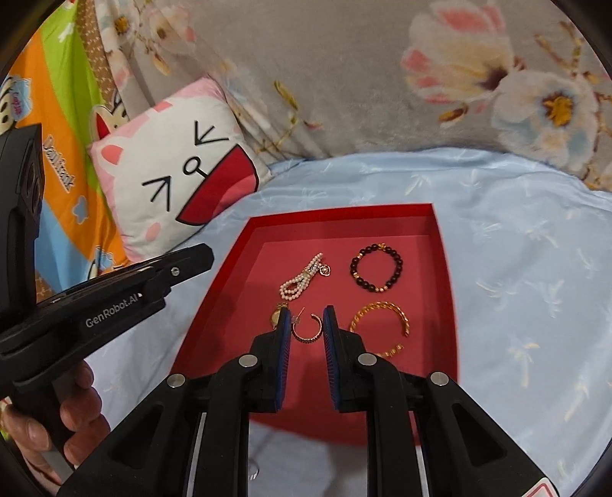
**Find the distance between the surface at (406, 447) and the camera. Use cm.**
4.1 cm

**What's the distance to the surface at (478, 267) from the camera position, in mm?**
216 mm

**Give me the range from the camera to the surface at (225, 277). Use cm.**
27.3 cm

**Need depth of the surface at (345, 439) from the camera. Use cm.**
15.0 cm

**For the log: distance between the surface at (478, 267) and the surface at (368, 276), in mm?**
131 mm

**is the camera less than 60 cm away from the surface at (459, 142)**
yes

